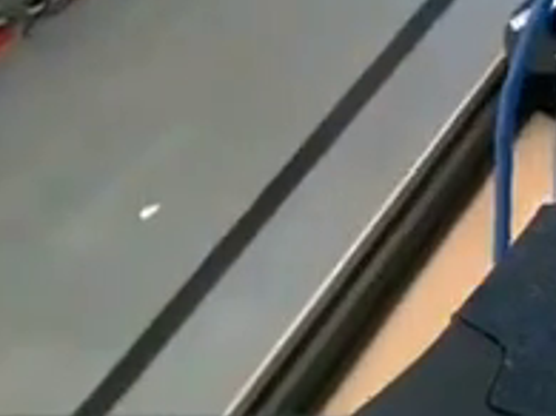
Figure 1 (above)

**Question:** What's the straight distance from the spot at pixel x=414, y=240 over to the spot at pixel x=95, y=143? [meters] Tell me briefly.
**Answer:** That's roughly 2.14 m.

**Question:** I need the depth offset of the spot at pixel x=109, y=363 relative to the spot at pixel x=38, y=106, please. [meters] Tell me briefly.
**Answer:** Looks like -0.91 m.

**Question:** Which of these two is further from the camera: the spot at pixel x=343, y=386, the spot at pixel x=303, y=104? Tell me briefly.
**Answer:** The spot at pixel x=303, y=104 is farther.

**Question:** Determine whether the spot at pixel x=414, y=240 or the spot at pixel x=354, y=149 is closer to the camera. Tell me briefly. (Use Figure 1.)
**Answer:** The spot at pixel x=414, y=240 is nearer the lens.

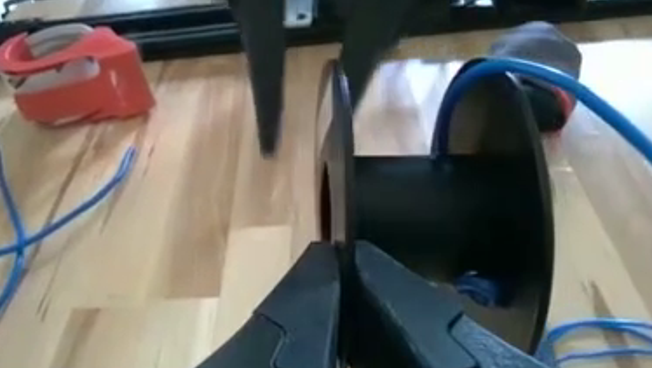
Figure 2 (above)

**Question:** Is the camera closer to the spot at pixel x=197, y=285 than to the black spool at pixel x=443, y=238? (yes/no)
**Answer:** no

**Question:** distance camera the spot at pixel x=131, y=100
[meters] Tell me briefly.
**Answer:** 0.45 m from the camera.

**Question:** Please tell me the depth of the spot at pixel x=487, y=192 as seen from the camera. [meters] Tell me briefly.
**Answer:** Maybe 0.14 m.

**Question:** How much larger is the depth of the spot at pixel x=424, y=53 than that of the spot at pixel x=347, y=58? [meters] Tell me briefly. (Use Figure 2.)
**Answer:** 0.34 m, approximately.

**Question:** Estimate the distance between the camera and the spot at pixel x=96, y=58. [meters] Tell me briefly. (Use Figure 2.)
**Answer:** Its depth is about 0.43 m.

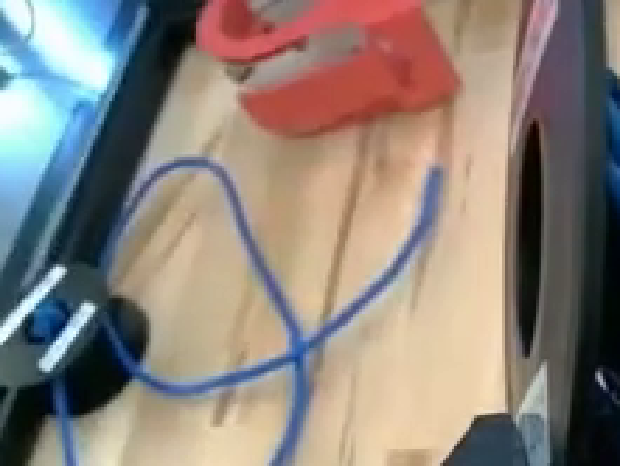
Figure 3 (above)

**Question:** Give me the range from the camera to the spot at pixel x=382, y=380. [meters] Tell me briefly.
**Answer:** 0.38 m.

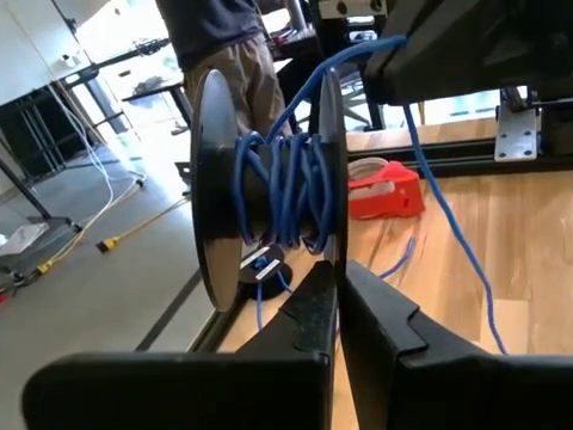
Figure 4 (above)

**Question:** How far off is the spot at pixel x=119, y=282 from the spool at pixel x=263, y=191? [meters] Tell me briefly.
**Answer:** Straight line: 2.54 m.

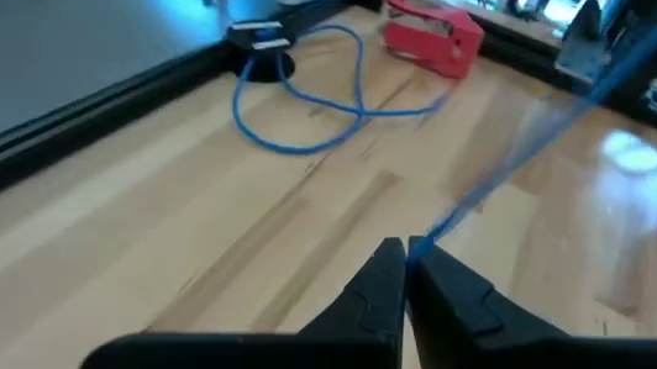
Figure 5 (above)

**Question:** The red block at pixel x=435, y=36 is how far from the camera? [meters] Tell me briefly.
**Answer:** 0.44 m from the camera.

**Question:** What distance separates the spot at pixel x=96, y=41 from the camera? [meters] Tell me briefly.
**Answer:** Somewhere near 2.07 m.

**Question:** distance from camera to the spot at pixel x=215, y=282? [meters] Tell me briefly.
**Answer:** It's about 0.24 m away.

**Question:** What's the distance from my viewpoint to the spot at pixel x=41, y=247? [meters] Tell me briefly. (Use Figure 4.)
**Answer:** It's about 3.09 m away.

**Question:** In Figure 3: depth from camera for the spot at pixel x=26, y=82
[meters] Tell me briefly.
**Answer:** 2.69 m or so.

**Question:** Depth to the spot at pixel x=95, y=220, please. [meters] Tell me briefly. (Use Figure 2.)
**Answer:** It's 0.37 m away.

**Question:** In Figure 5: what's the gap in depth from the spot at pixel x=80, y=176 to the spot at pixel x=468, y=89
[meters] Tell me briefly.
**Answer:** Around 0.17 m, I think.

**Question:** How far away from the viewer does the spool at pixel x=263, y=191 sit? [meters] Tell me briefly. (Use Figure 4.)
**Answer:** Its depth is about 0.12 m.

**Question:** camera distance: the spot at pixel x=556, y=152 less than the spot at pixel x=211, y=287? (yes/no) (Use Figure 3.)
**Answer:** yes

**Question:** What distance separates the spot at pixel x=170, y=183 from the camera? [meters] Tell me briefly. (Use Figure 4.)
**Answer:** About 3.50 m from the camera.

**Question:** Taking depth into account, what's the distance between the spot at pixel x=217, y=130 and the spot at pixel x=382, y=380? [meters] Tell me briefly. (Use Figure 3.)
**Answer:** That's roughly 0.22 m.

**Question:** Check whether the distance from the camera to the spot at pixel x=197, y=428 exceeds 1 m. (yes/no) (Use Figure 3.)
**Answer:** no

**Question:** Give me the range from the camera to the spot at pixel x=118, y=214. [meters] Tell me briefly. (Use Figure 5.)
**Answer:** Depth: 0.27 m.

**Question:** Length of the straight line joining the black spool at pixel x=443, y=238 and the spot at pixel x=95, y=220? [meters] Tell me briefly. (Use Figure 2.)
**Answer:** That's roughly 0.30 m.

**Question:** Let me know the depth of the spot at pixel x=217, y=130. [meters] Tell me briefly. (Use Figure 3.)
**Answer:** About 0.54 m from the camera.

